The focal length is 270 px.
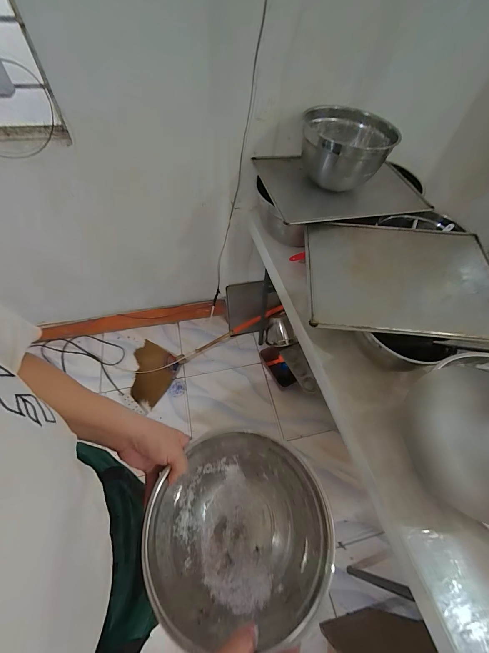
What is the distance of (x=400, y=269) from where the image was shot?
2.203ft

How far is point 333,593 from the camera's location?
37.92 inches

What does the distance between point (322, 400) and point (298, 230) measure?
831 mm

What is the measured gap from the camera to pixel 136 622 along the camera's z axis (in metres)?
0.40

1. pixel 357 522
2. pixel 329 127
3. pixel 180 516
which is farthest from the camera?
pixel 357 522

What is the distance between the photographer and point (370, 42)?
0.80 meters

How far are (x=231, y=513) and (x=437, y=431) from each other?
1.362ft

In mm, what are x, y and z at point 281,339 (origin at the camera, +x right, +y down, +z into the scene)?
(185, 64, 1371)

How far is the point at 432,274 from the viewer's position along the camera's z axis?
65.3 centimetres

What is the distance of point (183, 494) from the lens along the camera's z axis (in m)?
0.43

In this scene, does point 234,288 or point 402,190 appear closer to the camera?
point 402,190

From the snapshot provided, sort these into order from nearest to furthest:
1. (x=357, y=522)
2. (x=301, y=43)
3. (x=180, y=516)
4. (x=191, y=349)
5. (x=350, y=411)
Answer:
(x=180, y=516)
(x=350, y=411)
(x=301, y=43)
(x=357, y=522)
(x=191, y=349)

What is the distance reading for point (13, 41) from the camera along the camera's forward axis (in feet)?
2.11

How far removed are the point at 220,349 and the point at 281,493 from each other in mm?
1054

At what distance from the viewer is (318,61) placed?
0.75 meters

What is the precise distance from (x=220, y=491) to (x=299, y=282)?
1.875 feet

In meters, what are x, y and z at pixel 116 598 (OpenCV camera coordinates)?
(-0.144, 0.305, 0.307)

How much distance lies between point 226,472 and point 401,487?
1.084ft

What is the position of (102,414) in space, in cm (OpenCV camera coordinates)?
(-18.2, 11.3, 35.1)

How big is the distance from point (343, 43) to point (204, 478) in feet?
3.70

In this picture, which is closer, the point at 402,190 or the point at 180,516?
the point at 180,516

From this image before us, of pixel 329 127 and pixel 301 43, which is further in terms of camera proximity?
pixel 329 127

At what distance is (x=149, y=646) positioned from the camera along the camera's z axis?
0.85 metres
